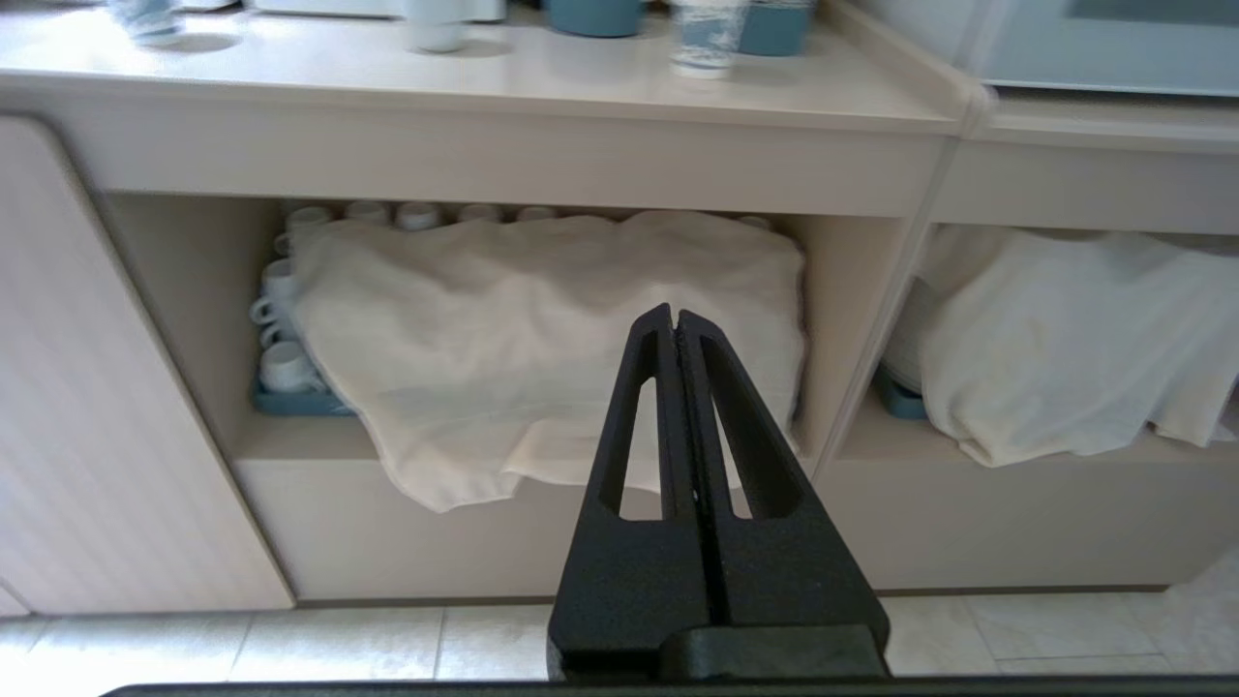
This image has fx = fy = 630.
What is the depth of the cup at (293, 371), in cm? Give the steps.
Real span ≈ 7.2 cm
Edges: (293, 341), (293, 392)
Apparent span = 392 − 341 = 51 px
Distance from the camera = focal length × real span ÷ apparent span = 630 × 7.2 ÷ 51 = 88.9 cm
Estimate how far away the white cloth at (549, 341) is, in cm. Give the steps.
Real span ≈ 36.9 cm
Edges: (546, 221), (554, 482)
Apparent span = √((554 − 546)² + (482 − 221)²) = 261 px
Distance from the camera = focal length × real span ÷ apparent span = 630 × 36.9 ÷ 261 = 89.1 cm
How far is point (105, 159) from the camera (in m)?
0.568
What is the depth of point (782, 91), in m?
0.622
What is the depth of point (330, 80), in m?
0.551
